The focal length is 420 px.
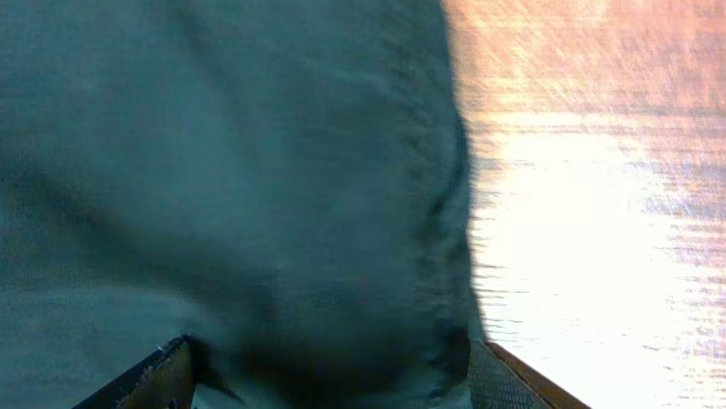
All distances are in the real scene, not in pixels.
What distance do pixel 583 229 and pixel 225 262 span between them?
0.101 metres

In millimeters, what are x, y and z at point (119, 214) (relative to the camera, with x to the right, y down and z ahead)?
(-67, 3, 111)

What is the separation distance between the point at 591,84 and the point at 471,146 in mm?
37

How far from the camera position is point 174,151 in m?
0.111

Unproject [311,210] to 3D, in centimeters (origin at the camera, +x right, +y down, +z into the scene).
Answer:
(-1.4, 0.2, 11.3)

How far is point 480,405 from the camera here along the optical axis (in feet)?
0.299

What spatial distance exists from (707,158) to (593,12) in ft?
0.171

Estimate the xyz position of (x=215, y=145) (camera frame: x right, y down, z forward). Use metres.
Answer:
(-0.040, -0.016, 0.111)

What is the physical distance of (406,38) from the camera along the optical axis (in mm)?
113

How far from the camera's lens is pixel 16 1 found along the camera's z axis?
10.5 cm

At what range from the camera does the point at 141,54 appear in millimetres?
108

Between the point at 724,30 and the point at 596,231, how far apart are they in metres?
0.064

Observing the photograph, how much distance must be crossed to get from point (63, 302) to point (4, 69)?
0.215ft

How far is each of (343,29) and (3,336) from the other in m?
0.127

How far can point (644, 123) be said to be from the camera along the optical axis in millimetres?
120

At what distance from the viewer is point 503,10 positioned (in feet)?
0.380

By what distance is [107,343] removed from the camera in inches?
4.48

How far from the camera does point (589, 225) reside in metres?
0.122
